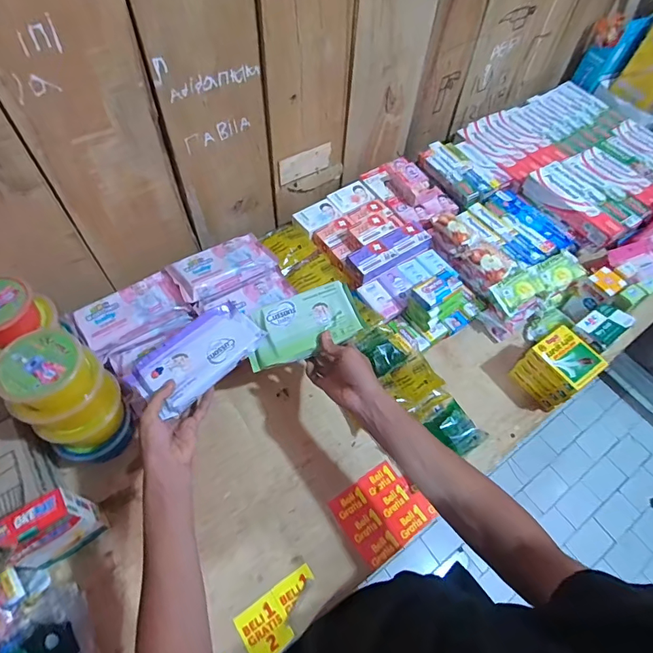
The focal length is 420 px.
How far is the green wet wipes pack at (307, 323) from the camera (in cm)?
66.7
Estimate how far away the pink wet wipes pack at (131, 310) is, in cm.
71.8
